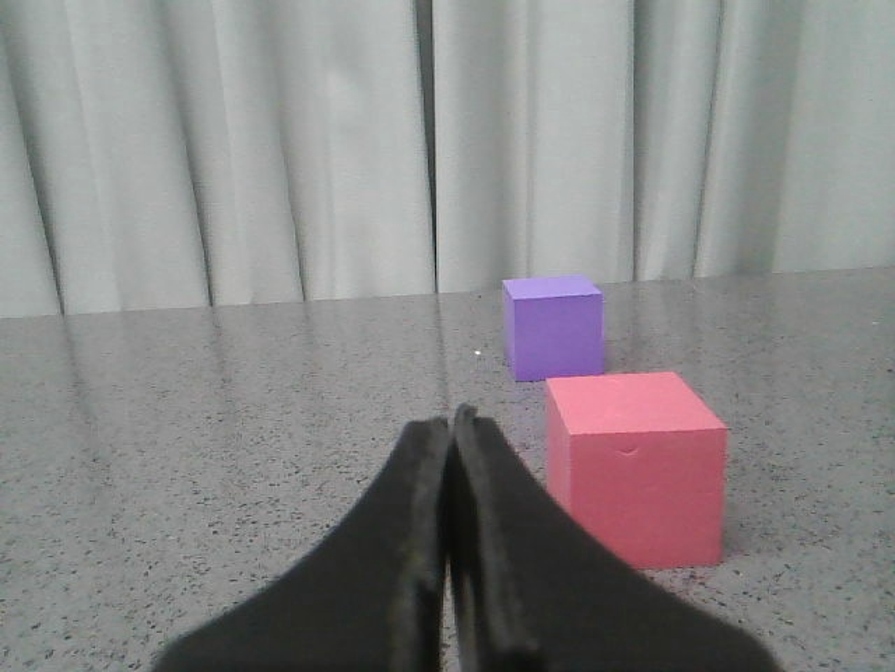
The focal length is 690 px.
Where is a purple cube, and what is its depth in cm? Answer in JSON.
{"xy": [551, 314], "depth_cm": 46.4}
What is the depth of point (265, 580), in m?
0.28
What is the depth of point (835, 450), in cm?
36.6
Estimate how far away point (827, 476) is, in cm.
34.0
